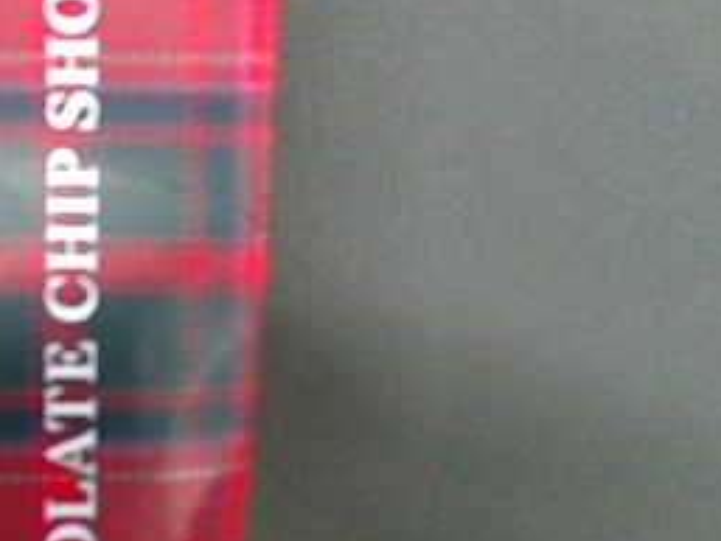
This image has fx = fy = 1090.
Please report the distance between the lens and the box seen at [43, 267]. I need it in millimeters. Roughly is fine.
About 76 millimetres.

Please report the distance between the lens and pixel [382, 337]. I need it in millimeters. Roughly is fine.
About 184 millimetres.

Please report the distance between the lens and pixel [436, 264]. I need it in millimeters. Roughly is fine.
About 184 millimetres.

Please report the distance between the lens and pixel [307, 522]. I need it in millimeters. Roughly is fine.
About 187 millimetres.

Please report the distance between the lens and pixel [635, 99]. I need it in millimeters. Roughly is fine.
About 186 millimetres.

Please report the distance between the lens and pixel [307, 354]. I need it in millimeters. Roughly is fine.
About 182 millimetres.

What's the distance to pixel [433, 433] from the camera position (millimeters)? Roughly is fine.
About 188 millimetres.

Judge whether pixel [178, 301] lies more than 170 millimetres away from the camera. (Y/N)
N.

